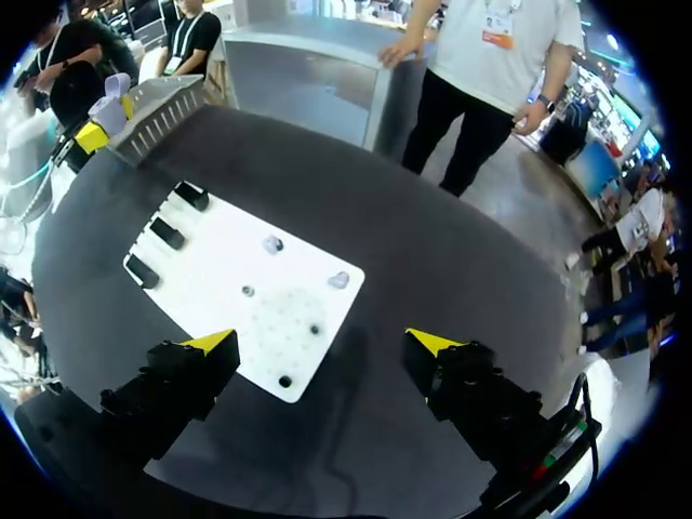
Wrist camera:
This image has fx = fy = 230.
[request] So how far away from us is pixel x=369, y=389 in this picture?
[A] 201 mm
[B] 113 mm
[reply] [A] 201 mm
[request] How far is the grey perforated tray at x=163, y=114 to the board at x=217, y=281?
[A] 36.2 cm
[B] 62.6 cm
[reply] [A] 36.2 cm
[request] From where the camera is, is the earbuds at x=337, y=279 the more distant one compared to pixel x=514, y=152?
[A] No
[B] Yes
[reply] [A] No
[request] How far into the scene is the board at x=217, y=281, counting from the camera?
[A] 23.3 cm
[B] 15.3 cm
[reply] [A] 23.3 cm
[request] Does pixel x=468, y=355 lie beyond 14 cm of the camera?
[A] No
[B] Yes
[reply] [A] No
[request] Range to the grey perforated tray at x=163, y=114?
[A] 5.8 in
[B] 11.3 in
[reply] [B] 11.3 in
